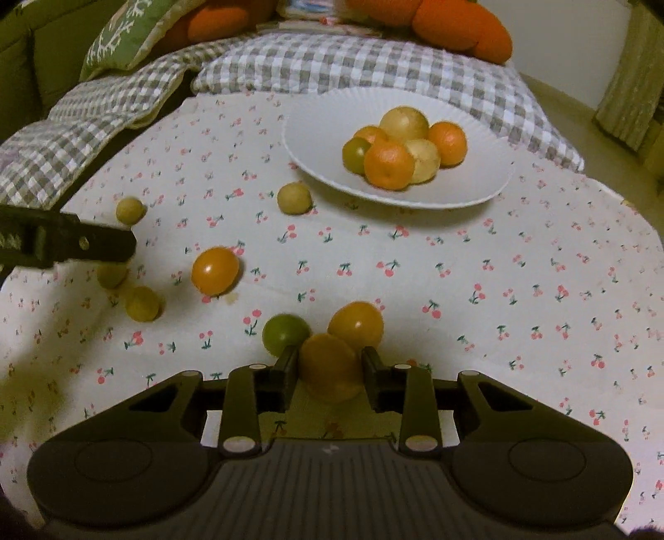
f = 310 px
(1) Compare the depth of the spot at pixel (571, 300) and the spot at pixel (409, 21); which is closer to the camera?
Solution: the spot at pixel (571, 300)
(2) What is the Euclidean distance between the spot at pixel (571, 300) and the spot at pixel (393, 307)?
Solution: roughly 6.5 inches
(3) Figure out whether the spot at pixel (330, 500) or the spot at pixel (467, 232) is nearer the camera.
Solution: the spot at pixel (330, 500)
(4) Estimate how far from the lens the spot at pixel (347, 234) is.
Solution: roughly 9.5 inches
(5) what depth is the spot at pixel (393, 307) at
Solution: roughly 8.1 inches
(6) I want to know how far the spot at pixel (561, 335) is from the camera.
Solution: roughly 7.4 inches
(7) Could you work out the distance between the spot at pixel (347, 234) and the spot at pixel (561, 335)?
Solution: roughly 7.6 inches
